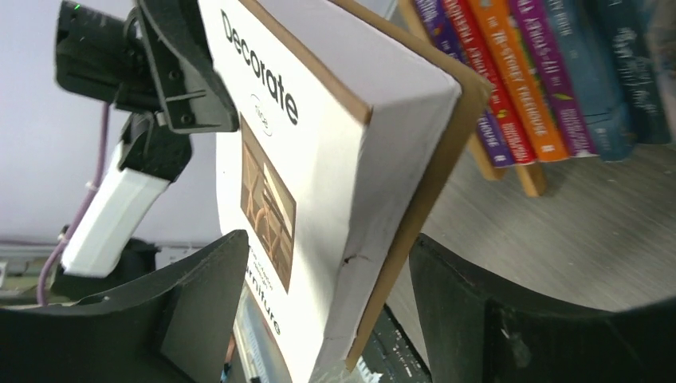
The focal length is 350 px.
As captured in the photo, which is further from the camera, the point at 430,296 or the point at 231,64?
the point at 231,64

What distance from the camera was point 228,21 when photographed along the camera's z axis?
150 millimetres

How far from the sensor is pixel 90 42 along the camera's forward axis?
10.49 inches

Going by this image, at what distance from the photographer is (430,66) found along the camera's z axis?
0.10 meters

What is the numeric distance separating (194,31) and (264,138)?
0.367 ft

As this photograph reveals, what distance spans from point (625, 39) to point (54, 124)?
0.78 meters

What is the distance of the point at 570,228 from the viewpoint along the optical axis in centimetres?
37.6

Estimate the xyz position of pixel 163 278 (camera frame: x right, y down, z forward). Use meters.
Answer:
(-0.045, 0.022, 0.092)

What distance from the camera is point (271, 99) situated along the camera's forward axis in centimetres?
13.2

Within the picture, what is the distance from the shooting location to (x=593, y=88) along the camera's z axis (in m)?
0.23

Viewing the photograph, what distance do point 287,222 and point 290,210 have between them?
0.43 inches

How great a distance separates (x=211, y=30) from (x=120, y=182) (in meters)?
0.24

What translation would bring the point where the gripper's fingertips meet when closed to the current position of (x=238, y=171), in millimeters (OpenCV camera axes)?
(-57, -34, 67)

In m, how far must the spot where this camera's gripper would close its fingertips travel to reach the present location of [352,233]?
0.04

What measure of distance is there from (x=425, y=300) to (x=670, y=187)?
13.36 inches

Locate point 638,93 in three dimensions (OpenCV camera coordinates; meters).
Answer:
(0.201, -0.067, 0.225)

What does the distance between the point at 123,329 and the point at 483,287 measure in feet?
0.26

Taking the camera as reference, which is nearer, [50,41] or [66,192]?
[50,41]

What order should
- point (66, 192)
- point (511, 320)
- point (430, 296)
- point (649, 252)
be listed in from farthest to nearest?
point (66, 192)
point (649, 252)
point (430, 296)
point (511, 320)

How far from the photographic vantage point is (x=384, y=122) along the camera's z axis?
0.284 feet

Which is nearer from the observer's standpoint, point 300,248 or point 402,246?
point 402,246

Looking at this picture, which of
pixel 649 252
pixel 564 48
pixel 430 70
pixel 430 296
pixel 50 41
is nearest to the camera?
pixel 430 70

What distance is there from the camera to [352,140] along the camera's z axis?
9.1 cm

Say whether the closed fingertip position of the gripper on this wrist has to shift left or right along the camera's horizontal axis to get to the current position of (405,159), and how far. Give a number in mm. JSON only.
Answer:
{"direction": "right", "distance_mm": 24}

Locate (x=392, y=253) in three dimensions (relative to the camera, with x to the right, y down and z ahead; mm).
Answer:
(23, 22, 133)

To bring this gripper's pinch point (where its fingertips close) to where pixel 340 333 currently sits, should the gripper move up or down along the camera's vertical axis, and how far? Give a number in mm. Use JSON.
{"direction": "down", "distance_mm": 49}

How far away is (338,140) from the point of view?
97mm
